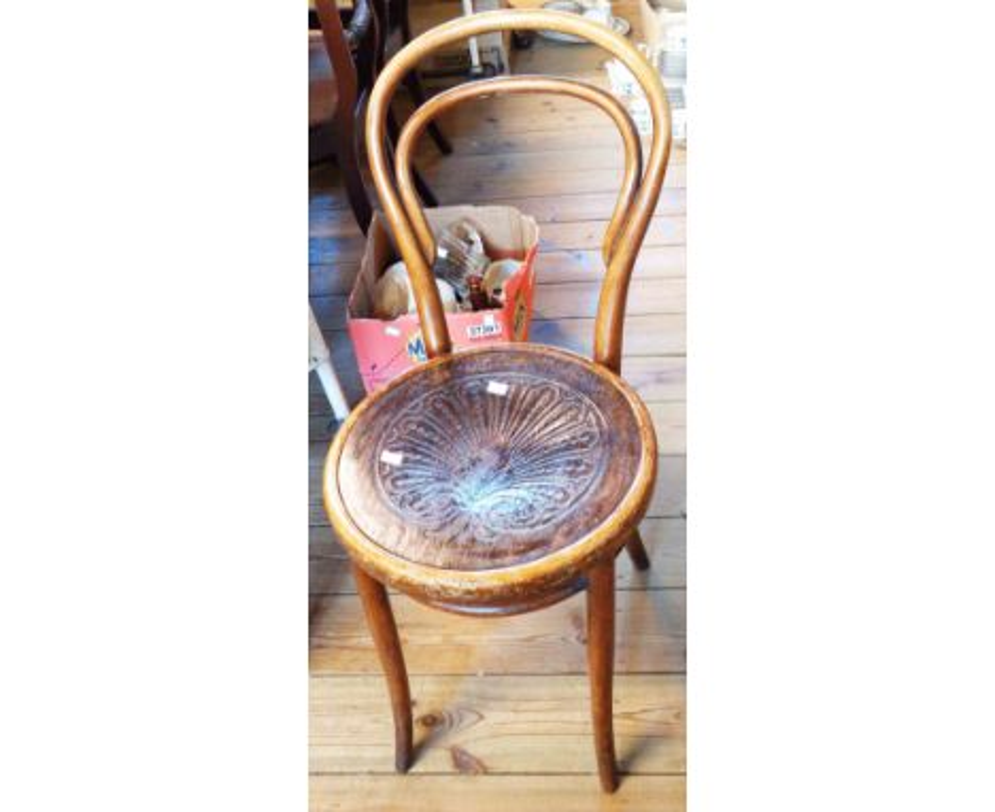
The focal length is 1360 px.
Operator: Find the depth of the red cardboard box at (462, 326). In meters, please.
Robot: 2.217 meters
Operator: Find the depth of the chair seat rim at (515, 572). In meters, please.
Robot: 1.563 meters
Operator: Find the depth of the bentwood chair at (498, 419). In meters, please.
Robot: 1.731 meters
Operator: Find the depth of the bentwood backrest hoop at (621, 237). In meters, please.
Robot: 1.779 meters
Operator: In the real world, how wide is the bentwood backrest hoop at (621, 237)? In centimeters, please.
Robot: 39.3 centimeters
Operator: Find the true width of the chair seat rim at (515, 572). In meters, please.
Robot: 0.373 meters
